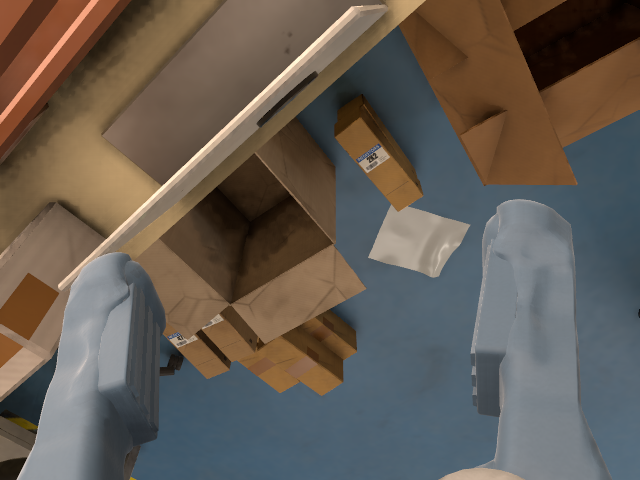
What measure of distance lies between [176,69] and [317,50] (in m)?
0.148

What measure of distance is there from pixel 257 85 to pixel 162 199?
0.119m

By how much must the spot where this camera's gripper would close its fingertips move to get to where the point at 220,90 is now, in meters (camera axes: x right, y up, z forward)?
(-0.054, 0.089, 0.180)

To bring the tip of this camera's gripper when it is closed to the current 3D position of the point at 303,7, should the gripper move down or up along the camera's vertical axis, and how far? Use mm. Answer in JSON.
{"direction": "up", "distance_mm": 125}

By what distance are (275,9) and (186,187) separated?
0.103m

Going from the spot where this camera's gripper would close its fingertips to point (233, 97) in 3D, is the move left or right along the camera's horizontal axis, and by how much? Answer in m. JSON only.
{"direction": "left", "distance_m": 0.047}

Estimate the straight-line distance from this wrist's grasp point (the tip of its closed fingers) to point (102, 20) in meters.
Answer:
0.119

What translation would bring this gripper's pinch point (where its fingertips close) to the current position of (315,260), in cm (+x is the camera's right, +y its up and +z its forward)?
(-0.8, -3.8, 104.1)

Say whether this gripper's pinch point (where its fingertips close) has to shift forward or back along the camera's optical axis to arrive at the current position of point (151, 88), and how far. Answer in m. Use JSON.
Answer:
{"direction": "forward", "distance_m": 0.180}

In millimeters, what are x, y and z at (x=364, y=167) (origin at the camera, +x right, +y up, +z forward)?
(104, 170, 1272)

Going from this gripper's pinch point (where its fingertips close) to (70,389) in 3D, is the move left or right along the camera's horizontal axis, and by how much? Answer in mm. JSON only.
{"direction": "left", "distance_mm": 41}

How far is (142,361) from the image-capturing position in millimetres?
104

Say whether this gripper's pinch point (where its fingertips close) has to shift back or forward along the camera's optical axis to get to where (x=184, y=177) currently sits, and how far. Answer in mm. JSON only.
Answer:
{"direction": "forward", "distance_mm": 80}

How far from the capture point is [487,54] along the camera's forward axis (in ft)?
2.526

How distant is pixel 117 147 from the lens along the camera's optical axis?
1.063ft

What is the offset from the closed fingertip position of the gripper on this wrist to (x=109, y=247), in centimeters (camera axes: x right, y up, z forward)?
(-8.5, 0.3, 9.8)

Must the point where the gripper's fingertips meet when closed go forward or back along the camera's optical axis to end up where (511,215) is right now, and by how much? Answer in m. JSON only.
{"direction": "back", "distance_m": 0.020}

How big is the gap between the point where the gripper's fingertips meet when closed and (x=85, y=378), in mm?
52

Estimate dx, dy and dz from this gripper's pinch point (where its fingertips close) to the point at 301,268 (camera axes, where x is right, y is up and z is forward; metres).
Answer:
(-0.039, -0.056, 1.054)

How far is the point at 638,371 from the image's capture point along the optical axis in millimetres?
1849
